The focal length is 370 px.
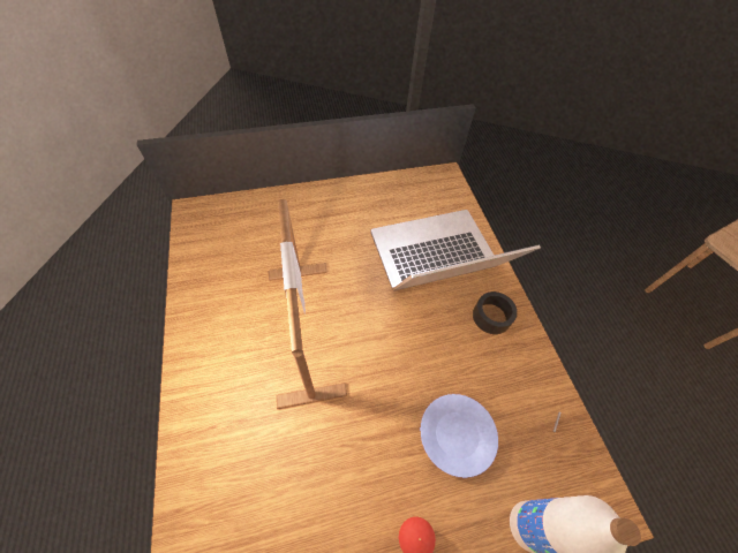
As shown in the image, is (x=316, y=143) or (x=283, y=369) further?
(x=316, y=143)

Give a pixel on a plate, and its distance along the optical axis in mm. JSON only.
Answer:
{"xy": [459, 436], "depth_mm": 830}

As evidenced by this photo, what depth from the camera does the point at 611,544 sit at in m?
0.503

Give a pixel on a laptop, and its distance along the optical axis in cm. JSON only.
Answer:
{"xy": [436, 249], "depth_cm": 109.8}

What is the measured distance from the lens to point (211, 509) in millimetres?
741

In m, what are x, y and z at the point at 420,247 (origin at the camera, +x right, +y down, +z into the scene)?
(0.151, -0.087, 1.101)

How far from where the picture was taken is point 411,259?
107.4cm

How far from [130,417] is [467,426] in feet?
5.074

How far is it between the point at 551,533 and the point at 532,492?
200 millimetres

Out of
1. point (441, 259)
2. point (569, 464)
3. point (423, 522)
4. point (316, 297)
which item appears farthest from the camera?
point (441, 259)

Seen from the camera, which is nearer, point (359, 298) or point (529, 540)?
point (529, 540)

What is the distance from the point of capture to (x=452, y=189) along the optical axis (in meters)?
1.253

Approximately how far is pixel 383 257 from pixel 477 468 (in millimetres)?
574

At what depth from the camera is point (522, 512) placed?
70.6 centimetres

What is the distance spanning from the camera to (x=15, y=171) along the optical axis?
1811mm

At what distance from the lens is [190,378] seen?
2.884ft

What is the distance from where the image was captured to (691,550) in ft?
4.851

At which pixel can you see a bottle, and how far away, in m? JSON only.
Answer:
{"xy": [571, 527], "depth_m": 0.546}

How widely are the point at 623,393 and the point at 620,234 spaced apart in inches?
41.74

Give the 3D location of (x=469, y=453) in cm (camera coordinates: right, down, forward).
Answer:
(21.9, 38.4, 81.2)
